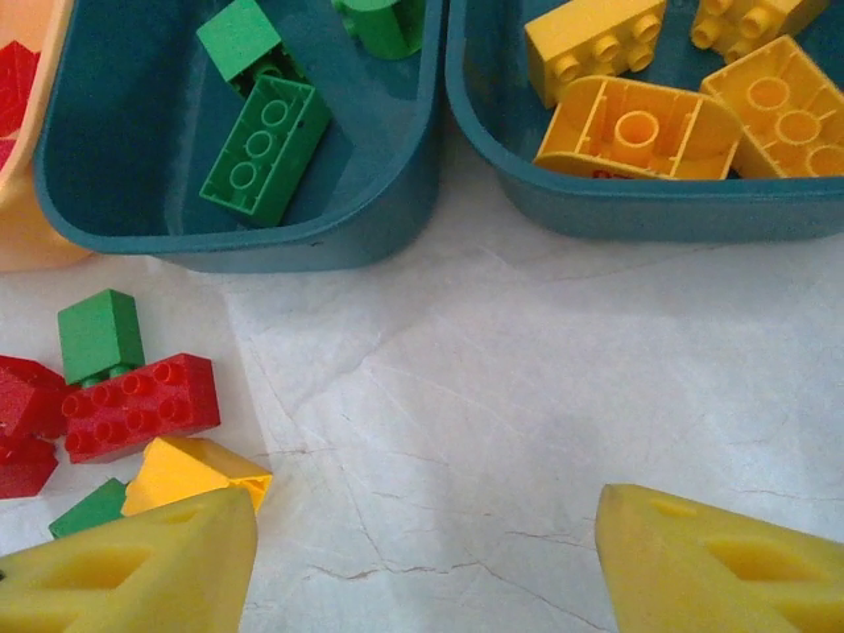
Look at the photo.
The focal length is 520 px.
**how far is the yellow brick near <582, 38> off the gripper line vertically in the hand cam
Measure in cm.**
According to the wrist camera, the yellow brick near <582, 38> sits relative to the claw's center line at 8.1 centimeters up.

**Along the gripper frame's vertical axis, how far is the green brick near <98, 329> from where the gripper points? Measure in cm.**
The up/down move of the end effector in its own frame that lines it up with the green brick near <98, 329> is 3.8 centimeters down.

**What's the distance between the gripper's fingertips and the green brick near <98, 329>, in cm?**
The straight-line distance between the gripper tips and the green brick near <98, 329> is 21.3 centimeters.

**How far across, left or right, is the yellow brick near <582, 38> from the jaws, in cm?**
For the fingers to line up with the yellow brick near <582, 38>, the hand should shift 5.9 centimeters right.

